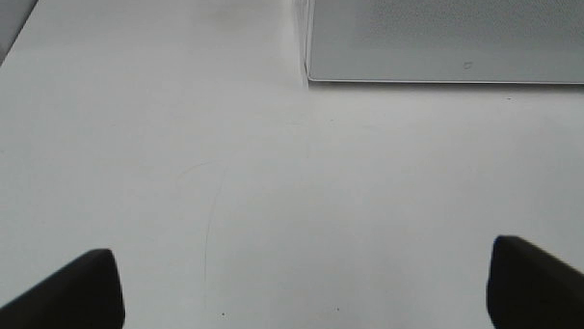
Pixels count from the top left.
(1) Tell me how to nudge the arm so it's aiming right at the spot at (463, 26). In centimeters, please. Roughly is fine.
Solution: right: 17 cm, up: 3 cm
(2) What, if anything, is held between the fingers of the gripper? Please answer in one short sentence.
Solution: The gripper is not holding anything.
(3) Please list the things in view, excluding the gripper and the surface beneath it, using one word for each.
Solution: Box
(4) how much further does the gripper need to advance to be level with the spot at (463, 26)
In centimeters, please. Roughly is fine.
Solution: 41 cm
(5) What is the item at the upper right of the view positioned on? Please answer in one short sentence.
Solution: It is on a pale, lightly scratched surface.
